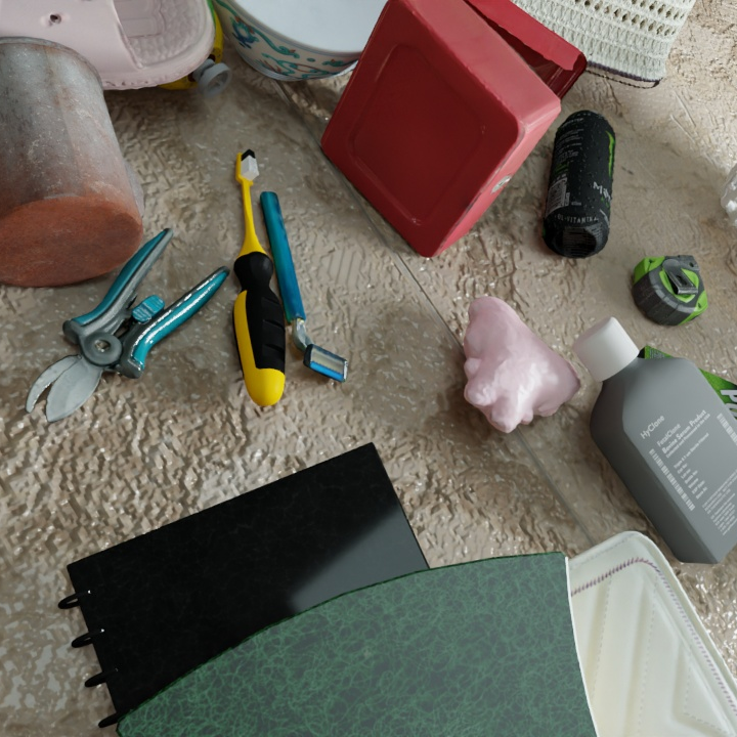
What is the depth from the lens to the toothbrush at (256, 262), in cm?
59.1
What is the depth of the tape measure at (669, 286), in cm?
78.1
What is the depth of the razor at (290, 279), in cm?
60.5
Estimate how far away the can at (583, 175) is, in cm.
77.2
